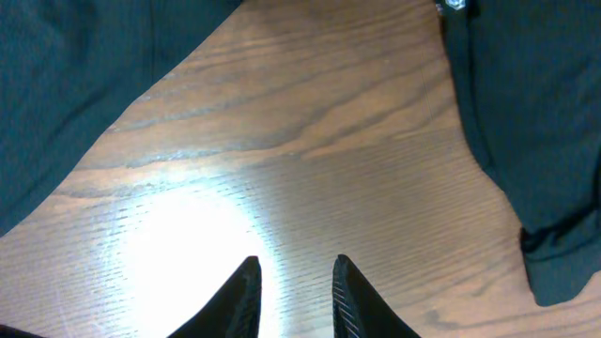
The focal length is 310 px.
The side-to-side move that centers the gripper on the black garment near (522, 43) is 16.5 centimetres to the right.
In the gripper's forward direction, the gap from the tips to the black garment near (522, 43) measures 17.0 centimetres.
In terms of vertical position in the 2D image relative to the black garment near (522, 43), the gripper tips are further down.
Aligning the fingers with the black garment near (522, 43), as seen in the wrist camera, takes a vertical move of 6.2 centimetres up.
